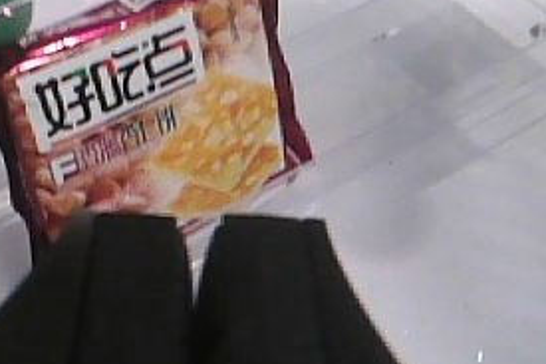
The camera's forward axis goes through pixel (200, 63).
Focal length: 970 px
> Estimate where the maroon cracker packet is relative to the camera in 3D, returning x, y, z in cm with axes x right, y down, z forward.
(-2.3, 1.8, 40.5)
